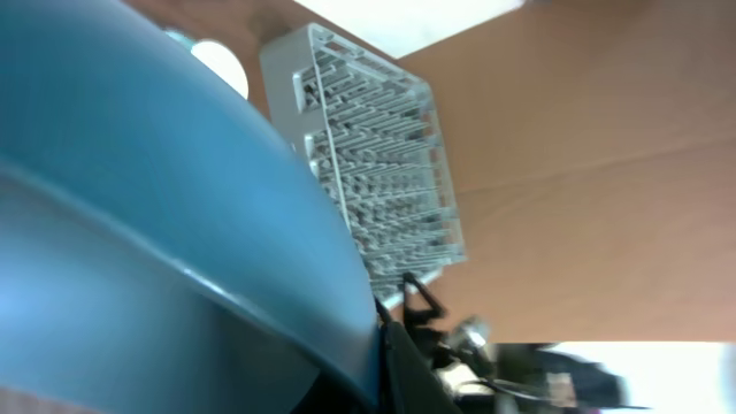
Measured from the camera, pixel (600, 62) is 84 cm away.
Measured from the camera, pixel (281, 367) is 12 cm away.
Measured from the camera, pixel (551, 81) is 88 cm away.
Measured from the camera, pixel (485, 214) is 97 cm away.
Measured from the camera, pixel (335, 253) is 7 cm away.
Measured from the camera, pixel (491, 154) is 95 cm away.
